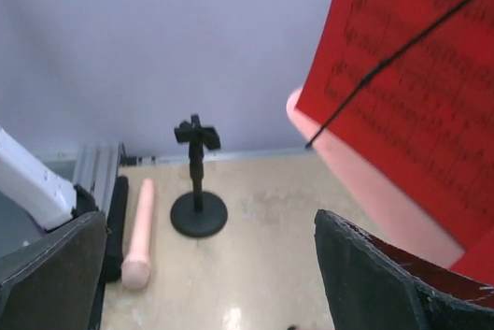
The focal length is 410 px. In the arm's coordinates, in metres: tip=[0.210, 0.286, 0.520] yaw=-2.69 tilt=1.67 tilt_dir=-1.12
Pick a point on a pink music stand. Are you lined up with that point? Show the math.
Pink music stand: pixel (415, 233)
Where the gripper would land, going straight down: below the picture
Error right in the picture ≈ 0.119 m
Error up in the picture ≈ 0.058 m
Picture right, in the arm's axes = (cos(yaw), sin(yaw)) = (cos(-2.69), sin(-2.69)) = (-0.900, -0.436)
Picture up, in the arm's axes = (-sin(yaw), cos(yaw)) = (0.436, -0.900)
Move = error right × picture right + error up × picture up = 0.119 × (-0.900, -0.436) + 0.058 × (0.436, -0.900) = (-0.082, -0.104) m
Target = tip + move = (0.210, 0.286) + (-0.082, -0.104) = (0.128, 0.182) m
Distance to move = √((-0.082)² + (-0.104)²) = 0.132 m
Lined up (within 0.02 m)? 0.132 ≥ 0.02, so no
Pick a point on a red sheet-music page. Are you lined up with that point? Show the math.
Red sheet-music page: pixel (467, 117)
Where the gripper would land, going straight down: below the picture
Error right in the picture ≈ 0.128 m
Error up in the picture ≈ 0.072 m
Picture right, in the arm's axes = (cos(yaw), sin(yaw)) = (cos(-2.69), sin(-2.69)) = (-0.900, -0.436)
Picture up, in the arm's axes = (-sin(yaw), cos(yaw)) = (0.436, -0.900)
Move = error right × picture right + error up × picture up = 0.128 × (-0.900, -0.436) + 0.072 × (0.436, -0.900) = (-0.084, -0.121) m
Target = tip + move = (0.210, 0.286) + (-0.084, -0.121) = (0.126, 0.165) m
Distance to move = √((-0.084)² + (-0.121)²) = 0.147 m
Lined up (within 0.02 m)? 0.147 ≥ 0.02, so no
